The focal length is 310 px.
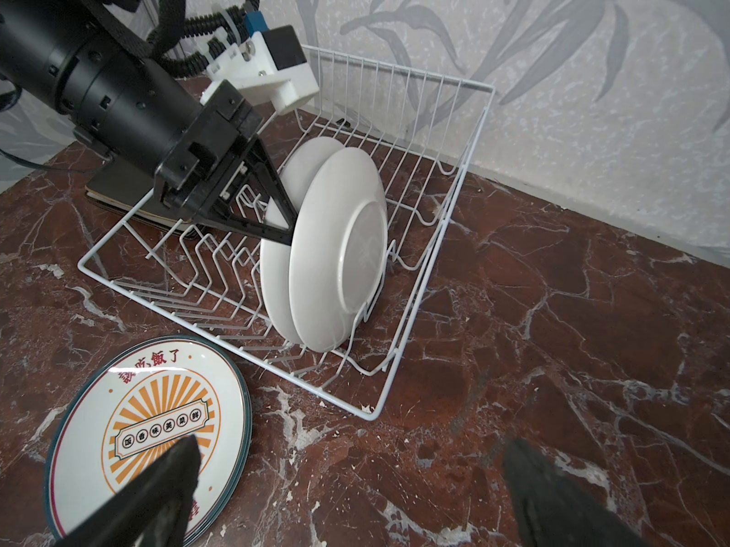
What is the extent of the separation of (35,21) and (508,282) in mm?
475

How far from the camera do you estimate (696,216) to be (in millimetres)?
466

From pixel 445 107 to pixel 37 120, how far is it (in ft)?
2.47

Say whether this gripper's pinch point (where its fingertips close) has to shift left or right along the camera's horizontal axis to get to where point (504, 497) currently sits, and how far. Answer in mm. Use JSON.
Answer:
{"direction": "right", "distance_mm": 145}

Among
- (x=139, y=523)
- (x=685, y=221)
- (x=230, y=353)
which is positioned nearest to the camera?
(x=139, y=523)

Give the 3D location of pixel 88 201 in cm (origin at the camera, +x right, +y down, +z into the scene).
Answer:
(-45.3, -11.0, 47.7)

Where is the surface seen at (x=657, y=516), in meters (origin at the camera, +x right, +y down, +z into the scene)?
(0.281, 0.220, 0.312)

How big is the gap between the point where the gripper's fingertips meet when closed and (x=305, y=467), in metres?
0.27

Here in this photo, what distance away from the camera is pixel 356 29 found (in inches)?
19.61

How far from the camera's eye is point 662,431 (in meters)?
0.35

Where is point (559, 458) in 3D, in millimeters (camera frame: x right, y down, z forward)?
(202, 182, 333)

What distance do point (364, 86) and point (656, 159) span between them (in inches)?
17.52

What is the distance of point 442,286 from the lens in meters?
0.43

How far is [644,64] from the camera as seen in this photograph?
379 mm

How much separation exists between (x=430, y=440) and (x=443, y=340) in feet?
0.36

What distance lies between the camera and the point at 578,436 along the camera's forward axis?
0.34 m

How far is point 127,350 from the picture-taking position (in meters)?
0.34

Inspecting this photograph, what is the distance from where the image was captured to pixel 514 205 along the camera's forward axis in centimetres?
49.8

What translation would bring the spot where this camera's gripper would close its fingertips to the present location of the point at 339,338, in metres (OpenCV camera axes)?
(-0.020, 0.009, 0.208)

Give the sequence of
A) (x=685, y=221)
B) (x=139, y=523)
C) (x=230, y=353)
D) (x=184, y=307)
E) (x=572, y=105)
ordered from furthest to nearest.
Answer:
(x=685, y=221) > (x=572, y=105) > (x=184, y=307) > (x=230, y=353) > (x=139, y=523)

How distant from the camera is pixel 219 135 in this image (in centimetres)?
17.2

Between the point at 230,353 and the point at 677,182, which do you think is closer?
the point at 230,353

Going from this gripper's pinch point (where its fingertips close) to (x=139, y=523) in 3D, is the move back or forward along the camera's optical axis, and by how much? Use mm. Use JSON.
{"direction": "back", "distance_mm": 29}

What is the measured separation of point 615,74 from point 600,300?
26.2cm

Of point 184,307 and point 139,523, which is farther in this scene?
point 184,307

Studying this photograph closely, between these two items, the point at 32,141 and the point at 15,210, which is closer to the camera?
the point at 15,210

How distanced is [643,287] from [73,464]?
69.9cm
